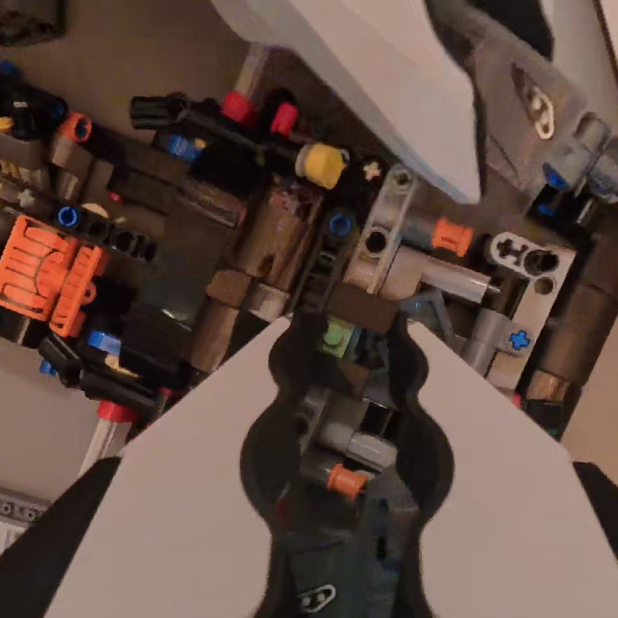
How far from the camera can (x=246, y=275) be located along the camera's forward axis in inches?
6.11

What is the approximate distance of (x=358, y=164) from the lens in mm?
155

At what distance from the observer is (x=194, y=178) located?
0.158 meters

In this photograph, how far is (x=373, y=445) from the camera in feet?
0.497

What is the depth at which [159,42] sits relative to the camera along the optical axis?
0.681 feet

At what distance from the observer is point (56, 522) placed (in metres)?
0.082

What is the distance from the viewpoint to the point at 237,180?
0.520 feet
